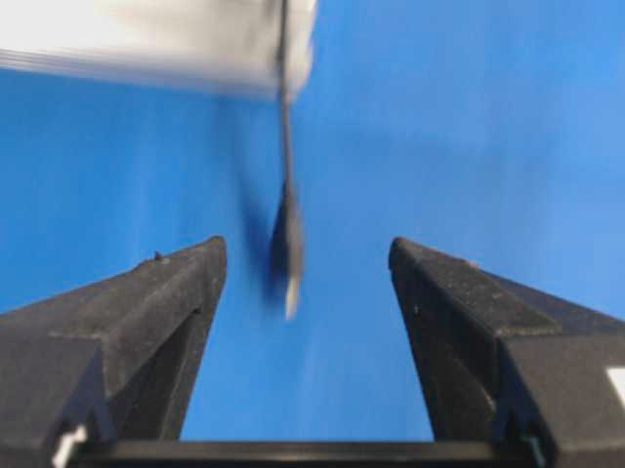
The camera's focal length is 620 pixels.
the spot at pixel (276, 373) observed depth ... 0.254 m
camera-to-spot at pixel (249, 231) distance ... 0.257 m
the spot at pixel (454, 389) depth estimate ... 0.117 m
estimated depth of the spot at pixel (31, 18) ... 0.242 m
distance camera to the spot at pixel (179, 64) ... 0.251 m
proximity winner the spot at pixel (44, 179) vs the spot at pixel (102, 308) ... the spot at pixel (102, 308)
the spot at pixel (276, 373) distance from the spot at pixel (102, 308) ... 0.171 m
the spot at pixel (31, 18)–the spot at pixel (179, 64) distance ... 0.059 m
